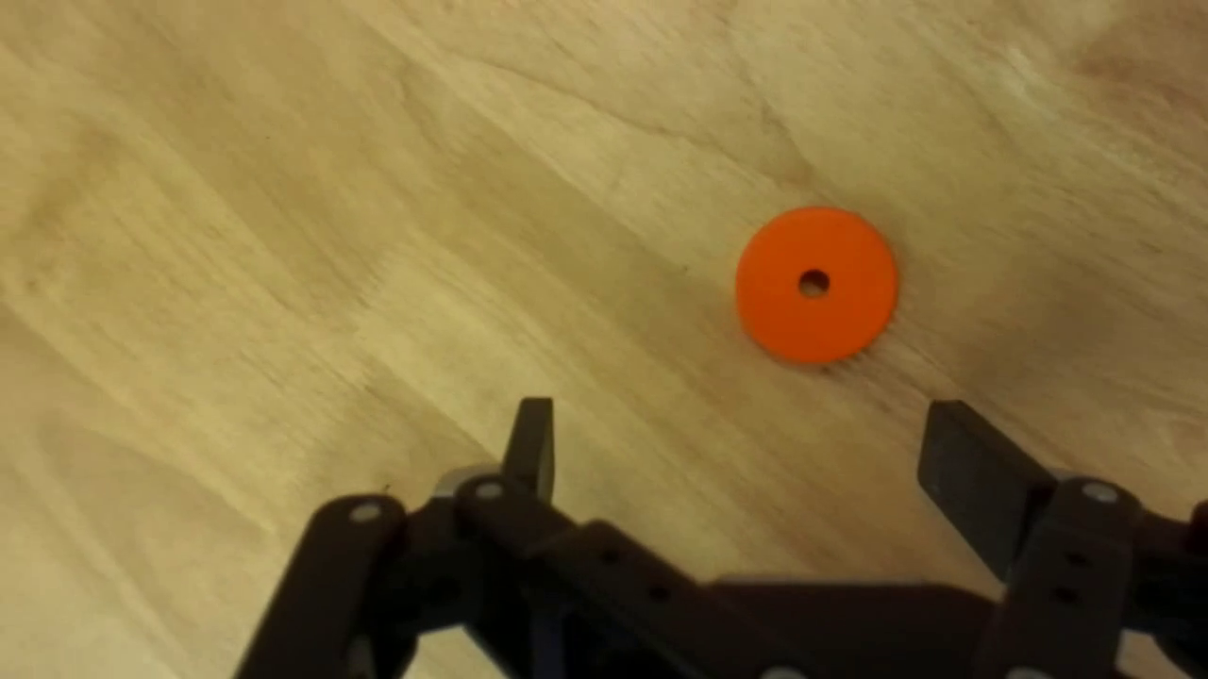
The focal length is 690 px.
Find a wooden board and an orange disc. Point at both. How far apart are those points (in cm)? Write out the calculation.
Wooden board: at (383, 215), depth ≈ 19.6 cm
Orange disc: at (815, 286), depth ≈ 16.7 cm
Difference across the image ≈ 11.6 cm
Depth difference = 19.6 − 16.7 = 2.9 cm
Distance = √(difference across the image² + depth difference²) = √(11.6² + 2.9²) = 12.0 cm
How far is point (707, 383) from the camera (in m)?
0.182
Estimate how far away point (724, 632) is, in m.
0.075
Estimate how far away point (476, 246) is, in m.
0.191
